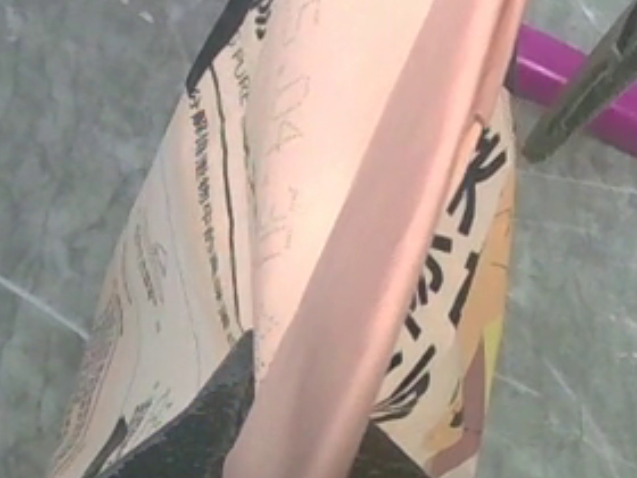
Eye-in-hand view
- In this picture, how far from the camera is pixel (533, 169)? Roughly is fine. Reply in plain English.
- The distance between the lens and pixel (533, 169) is 42 cm.
- Tell me how far into the scene pixel (510, 410) sits, measured from the camera. Roughly is fine. Reply in plain English.
- The camera is separated from pixel (510, 410) by 37 cm.
- Which of these is closer to the viewer: pixel (146, 465) or pixel (103, 23)? Reply in plain English.
- Comparing how far pixel (146, 465) and pixel (103, 23) are from the camera, the nearer is pixel (146, 465).
